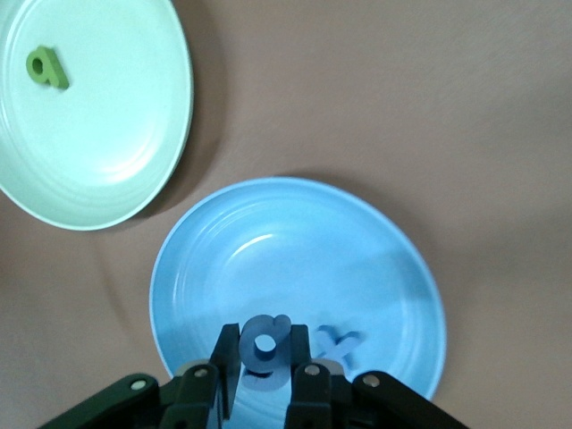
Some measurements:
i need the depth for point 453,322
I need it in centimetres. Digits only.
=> 23.1
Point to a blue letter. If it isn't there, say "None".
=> 264,349
